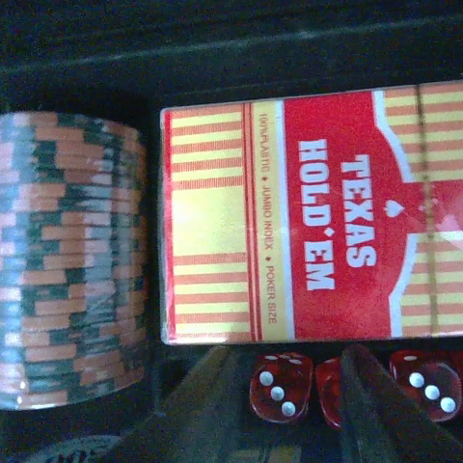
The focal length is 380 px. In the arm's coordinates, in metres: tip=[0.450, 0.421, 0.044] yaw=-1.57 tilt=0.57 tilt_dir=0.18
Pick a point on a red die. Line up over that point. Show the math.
Red die: pixel (280, 386)
Going straight down, the gripper lands at: (291, 358)
Gap right in the image ≈ -0.003 m
Gap up in the image ≈ -0.007 m
Image right, in the arm's axes = (cos(yaw), sin(yaw)) = (cos(-1.57), sin(-1.57)) = (0.001, -1.000)
Image up, in the arm's axes = (-sin(yaw), cos(yaw)) = (1.000, 0.001)
Move = gap right × image right + gap up × image up = -0.003 × (0.001, -1.000) + (-0.007) × (1.000, 0.001) = (-0.007, 0.003) m
Goal = tip + move = (0.450, 0.421) + (-0.007, 0.003) = (0.443, 0.424) m
Length of the move = √((-0.007)² + 0.003²) = 0.008 m
Lined up to begin with (within 0.02 m)? 0.008 < 0.02, so yes
